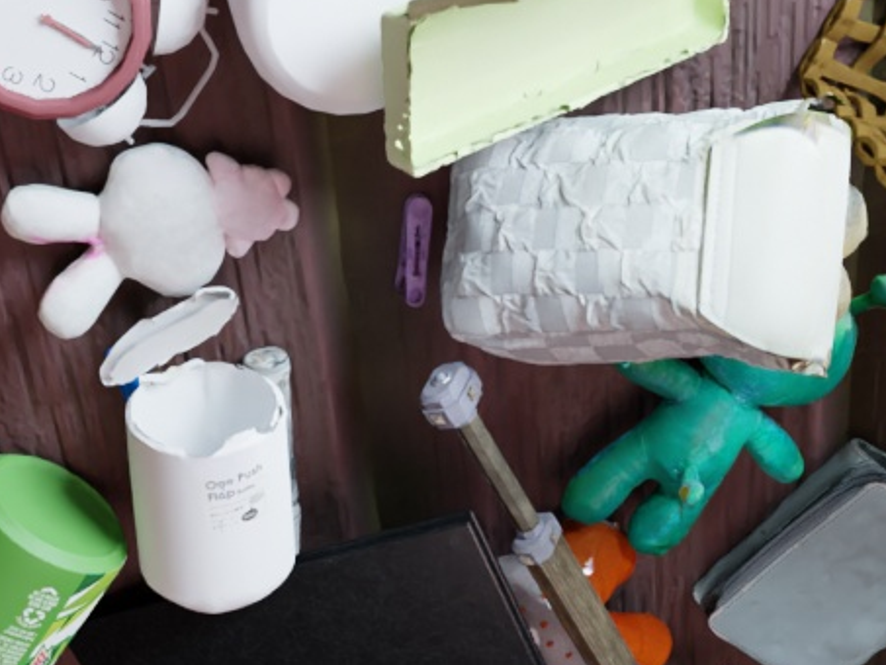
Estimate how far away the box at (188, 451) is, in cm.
83.1
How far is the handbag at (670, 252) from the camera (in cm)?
78.2
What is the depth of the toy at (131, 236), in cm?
79.3
